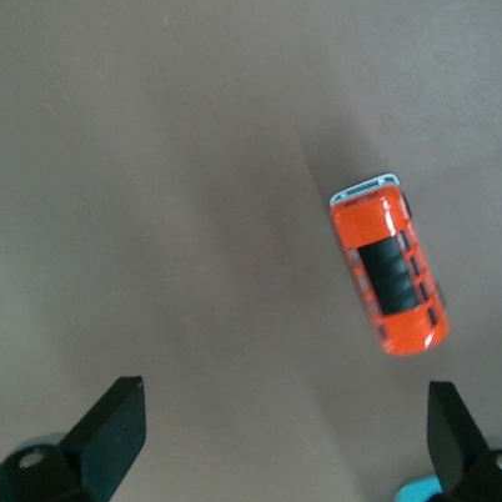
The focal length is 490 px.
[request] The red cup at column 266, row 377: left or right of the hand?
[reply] No red cup in view.
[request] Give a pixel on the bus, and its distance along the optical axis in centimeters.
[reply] column 390, row 277, 31.1 cm
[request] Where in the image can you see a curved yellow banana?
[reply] No curved yellow banana in this image.
